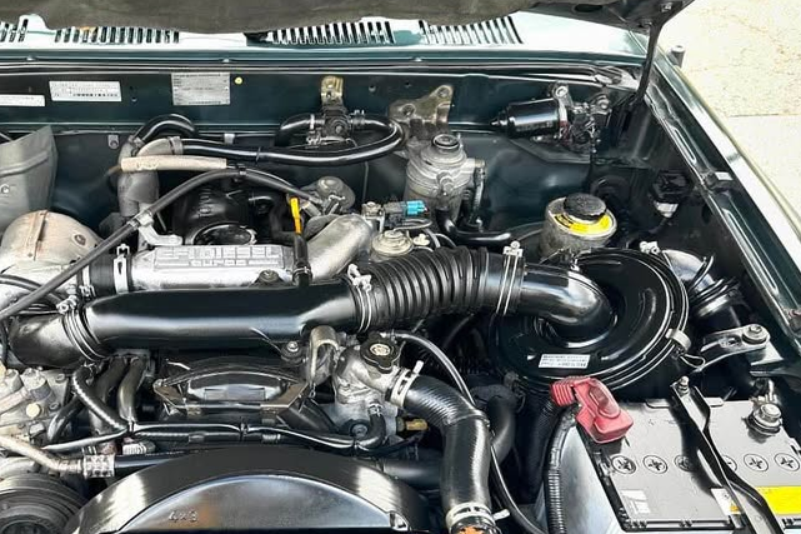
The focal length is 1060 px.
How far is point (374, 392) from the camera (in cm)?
108.9
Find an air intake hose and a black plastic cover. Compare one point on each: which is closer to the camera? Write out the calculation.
Air intake hose: pixel (320, 304), depth ≈ 108.2 cm
Black plastic cover: pixel (249, 500), depth ≈ 95.2 cm
Depths: 95.2 < 108.2
Closer to the camera: black plastic cover
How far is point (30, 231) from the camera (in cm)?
124.8
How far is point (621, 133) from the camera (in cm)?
139.7
